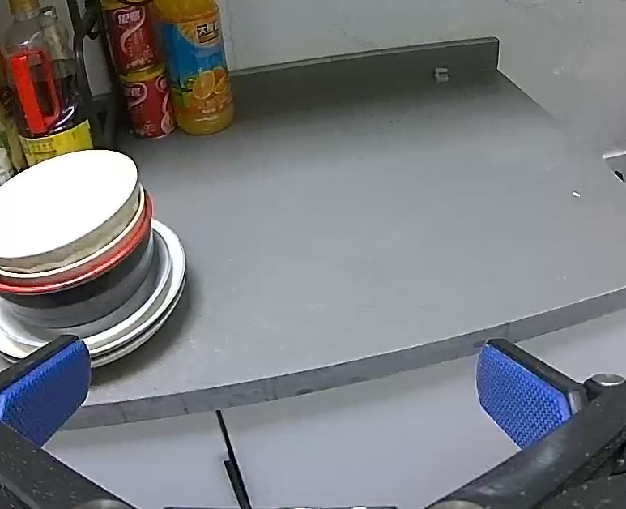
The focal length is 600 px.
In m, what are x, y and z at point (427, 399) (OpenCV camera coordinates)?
(0.104, 0.133, 0.531)

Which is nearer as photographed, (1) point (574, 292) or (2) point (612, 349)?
(1) point (574, 292)

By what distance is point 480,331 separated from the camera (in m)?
0.486

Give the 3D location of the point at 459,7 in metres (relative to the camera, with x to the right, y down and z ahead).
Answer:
(0.221, -0.360, 0.816)

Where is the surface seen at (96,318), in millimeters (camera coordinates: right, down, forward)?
(-166, 51, 441)

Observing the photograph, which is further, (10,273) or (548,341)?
(548,341)

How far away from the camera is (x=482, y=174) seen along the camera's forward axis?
650 millimetres

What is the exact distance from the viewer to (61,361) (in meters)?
0.115

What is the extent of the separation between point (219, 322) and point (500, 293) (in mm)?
246

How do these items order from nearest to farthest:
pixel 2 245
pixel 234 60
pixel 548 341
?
pixel 2 245
pixel 548 341
pixel 234 60

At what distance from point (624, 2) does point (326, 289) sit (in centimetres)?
76.4

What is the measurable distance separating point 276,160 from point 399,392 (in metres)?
0.320

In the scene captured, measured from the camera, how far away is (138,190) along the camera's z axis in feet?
1.491

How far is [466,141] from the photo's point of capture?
70.7 cm

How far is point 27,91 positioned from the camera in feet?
1.845

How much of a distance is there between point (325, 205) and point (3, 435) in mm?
566

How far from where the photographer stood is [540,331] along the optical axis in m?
0.505

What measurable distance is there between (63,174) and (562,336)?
469 mm

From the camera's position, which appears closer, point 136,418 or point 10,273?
point 10,273

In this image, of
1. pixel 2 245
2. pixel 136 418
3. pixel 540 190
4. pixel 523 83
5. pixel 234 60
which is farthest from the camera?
pixel 523 83

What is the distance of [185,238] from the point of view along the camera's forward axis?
0.604 metres

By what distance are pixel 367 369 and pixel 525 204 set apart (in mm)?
260

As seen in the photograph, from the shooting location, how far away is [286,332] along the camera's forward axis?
498 millimetres
